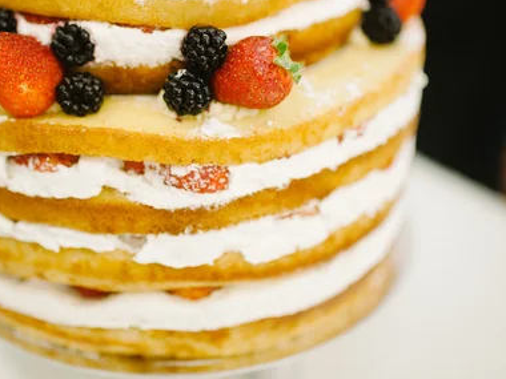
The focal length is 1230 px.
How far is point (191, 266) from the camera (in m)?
0.579
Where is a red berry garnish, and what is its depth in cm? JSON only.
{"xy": [256, 73], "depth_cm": 54.2}
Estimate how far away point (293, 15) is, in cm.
58.0
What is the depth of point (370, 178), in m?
0.621
